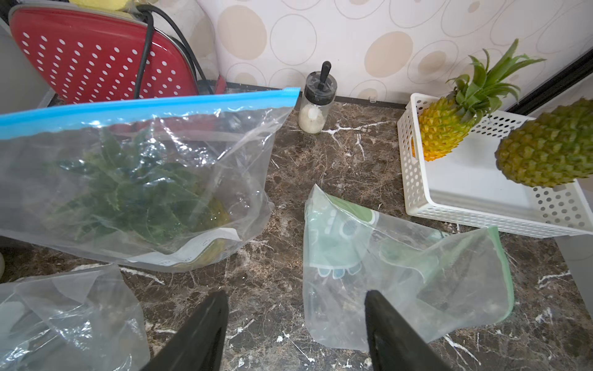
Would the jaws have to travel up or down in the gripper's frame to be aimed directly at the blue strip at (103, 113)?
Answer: It's up.
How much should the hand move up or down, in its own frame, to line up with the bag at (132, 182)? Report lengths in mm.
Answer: It's 29 millimetres up in the gripper's frame.
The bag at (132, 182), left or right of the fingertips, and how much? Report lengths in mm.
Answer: From here, 105 millimetres to the left.
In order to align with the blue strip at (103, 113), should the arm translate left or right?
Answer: Left, as far as I can tell.
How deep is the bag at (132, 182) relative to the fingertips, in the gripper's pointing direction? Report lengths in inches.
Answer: 2.3 inches from the fingertips.
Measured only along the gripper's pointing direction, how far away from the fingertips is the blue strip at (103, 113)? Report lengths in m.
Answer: About 0.053 metres, forward only.
